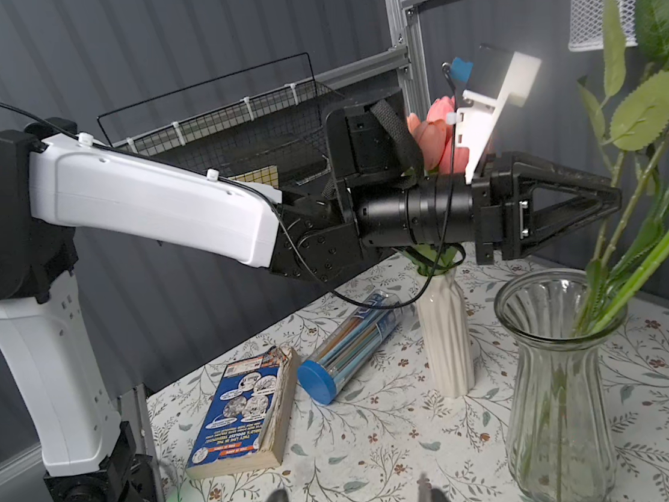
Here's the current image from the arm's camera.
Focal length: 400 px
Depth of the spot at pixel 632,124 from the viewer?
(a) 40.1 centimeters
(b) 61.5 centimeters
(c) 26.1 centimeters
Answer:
(c)
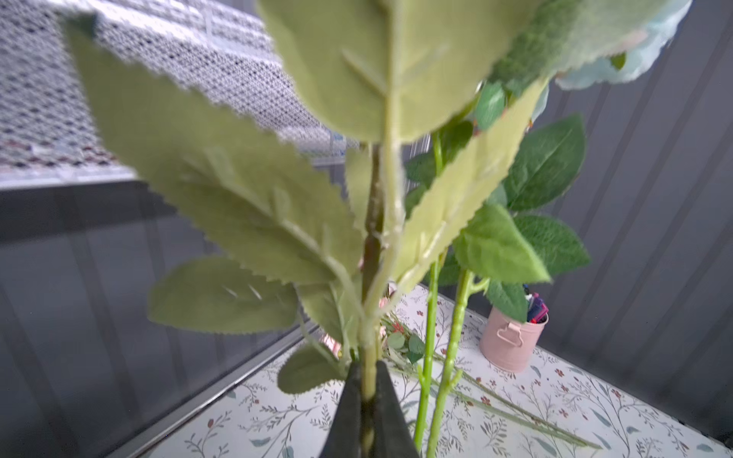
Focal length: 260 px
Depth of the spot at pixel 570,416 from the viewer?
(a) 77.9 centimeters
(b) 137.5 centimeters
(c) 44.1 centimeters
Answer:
(c)
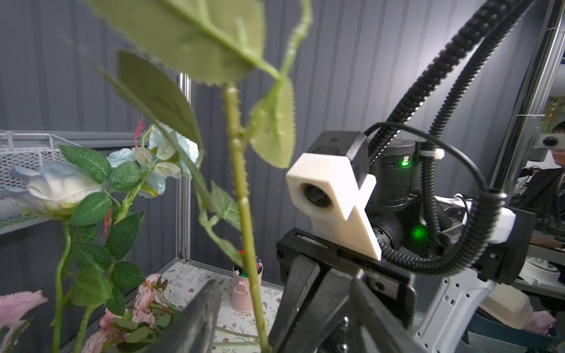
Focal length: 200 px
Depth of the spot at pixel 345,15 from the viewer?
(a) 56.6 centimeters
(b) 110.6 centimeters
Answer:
(a)
